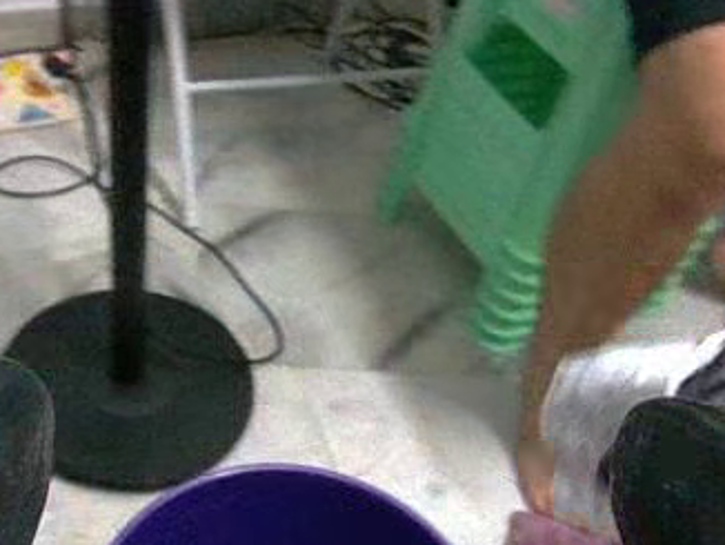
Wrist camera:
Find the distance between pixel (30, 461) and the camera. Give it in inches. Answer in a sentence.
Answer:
The distance from the camera to pixel (30, 461) is 3.5 inches.
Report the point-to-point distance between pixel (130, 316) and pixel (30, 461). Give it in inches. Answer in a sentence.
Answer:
As the crow flies, pixel (130, 316) to pixel (30, 461) is 32.7 inches.
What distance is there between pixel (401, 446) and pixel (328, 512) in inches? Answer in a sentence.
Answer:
The segment joining pixel (401, 446) and pixel (328, 512) has a length of 15.3 inches.
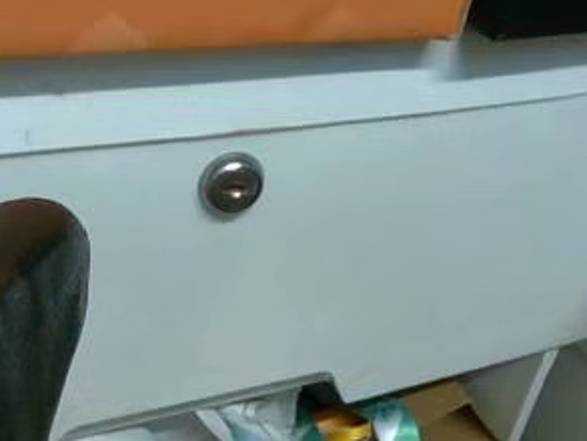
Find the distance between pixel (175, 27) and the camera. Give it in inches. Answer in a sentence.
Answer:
The distance from the camera to pixel (175, 27) is 8.5 inches.
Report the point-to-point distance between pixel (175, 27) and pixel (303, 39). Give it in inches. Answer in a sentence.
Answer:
As the crow flies, pixel (175, 27) to pixel (303, 39) is 1.5 inches.
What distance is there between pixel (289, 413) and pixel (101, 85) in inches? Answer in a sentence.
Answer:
The segment joining pixel (289, 413) and pixel (101, 85) has a length of 8.5 inches.
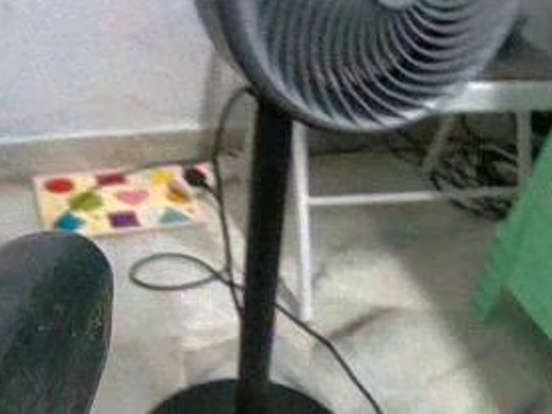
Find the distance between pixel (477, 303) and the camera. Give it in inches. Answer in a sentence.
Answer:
The distance from the camera to pixel (477, 303) is 49.2 inches.
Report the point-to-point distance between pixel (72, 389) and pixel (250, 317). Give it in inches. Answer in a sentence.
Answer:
As the crow flies, pixel (72, 389) to pixel (250, 317) is 29.5 inches.
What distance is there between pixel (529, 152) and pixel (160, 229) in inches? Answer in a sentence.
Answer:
The segment joining pixel (529, 152) and pixel (160, 229) has a length of 24.4 inches.
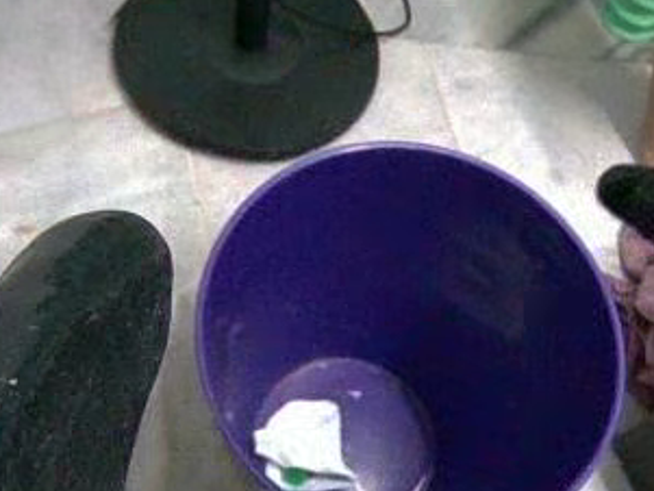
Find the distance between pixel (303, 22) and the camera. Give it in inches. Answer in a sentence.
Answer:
The distance from the camera to pixel (303, 22) is 37.9 inches.
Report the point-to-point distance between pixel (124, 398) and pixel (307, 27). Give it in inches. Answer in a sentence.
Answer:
As the crow flies, pixel (124, 398) to pixel (307, 27) is 35.8 inches.
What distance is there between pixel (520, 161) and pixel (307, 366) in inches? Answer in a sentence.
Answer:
The segment joining pixel (520, 161) and pixel (307, 366) has a length of 13.3 inches.
